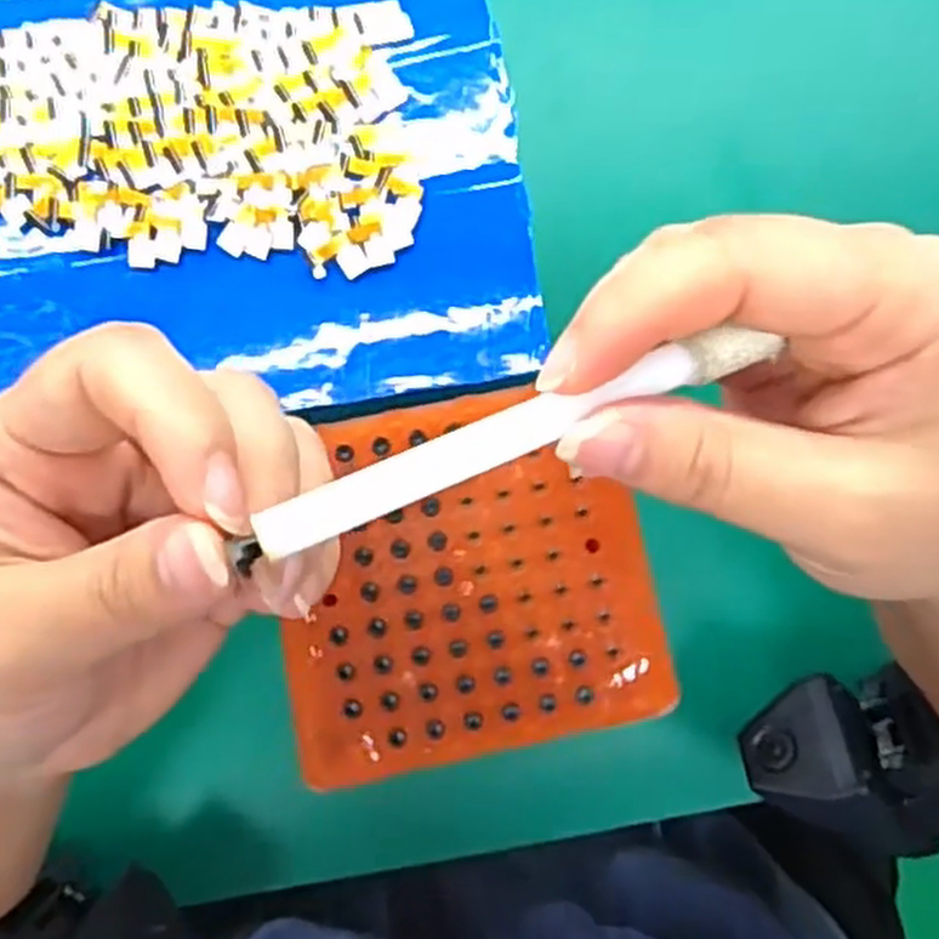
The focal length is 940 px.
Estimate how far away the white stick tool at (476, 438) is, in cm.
16.5
